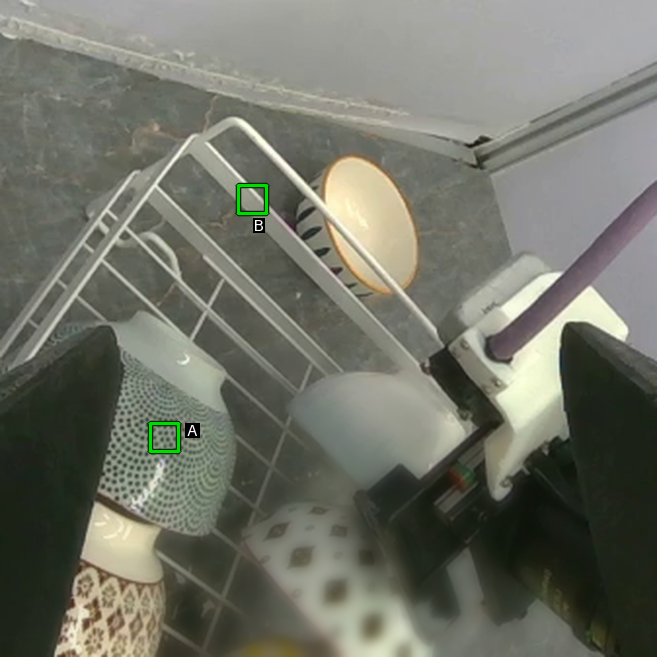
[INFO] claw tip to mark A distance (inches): 6.5
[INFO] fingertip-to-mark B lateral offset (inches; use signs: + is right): -1.9
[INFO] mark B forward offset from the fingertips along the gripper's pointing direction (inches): 8.0
